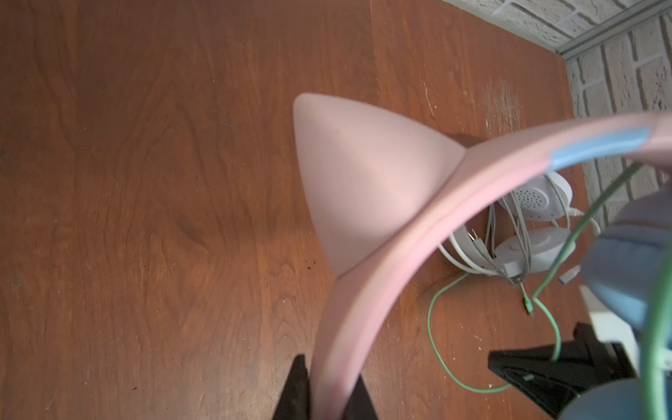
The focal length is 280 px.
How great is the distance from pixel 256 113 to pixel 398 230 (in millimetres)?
278

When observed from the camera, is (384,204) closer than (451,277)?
Yes

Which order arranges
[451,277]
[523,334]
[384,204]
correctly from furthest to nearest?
[523,334], [451,277], [384,204]

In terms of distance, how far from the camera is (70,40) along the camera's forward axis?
228 mm

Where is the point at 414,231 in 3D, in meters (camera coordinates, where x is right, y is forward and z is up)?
(0.017, 0.064, -0.005)

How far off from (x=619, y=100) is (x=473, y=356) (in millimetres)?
668

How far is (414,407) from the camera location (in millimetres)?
360

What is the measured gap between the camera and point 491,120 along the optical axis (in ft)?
1.712

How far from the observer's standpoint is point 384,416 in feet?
1.107

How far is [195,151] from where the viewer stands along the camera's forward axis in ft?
0.876

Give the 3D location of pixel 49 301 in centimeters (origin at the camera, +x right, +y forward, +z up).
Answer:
(-22.0, 20.4, -6.5)

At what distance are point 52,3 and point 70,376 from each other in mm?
286

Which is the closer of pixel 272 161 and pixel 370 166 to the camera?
pixel 370 166

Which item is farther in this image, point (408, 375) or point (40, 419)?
point (408, 375)

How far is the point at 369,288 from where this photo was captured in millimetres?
65

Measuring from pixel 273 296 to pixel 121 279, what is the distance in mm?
134

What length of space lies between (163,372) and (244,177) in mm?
179

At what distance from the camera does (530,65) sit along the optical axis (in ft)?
2.027

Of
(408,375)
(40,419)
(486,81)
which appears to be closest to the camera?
(40,419)

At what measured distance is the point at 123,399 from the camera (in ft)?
0.721

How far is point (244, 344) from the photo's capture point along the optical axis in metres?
0.270

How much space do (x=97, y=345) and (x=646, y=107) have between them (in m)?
1.004

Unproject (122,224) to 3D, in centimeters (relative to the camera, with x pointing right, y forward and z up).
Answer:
(-18.4, 23.2, -1.2)
